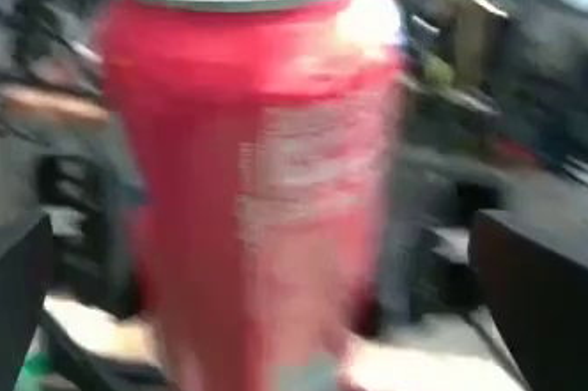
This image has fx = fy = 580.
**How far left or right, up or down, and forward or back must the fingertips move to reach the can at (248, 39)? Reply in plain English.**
Approximately 0.005 m left, 0.036 m up and 0.012 m forward.

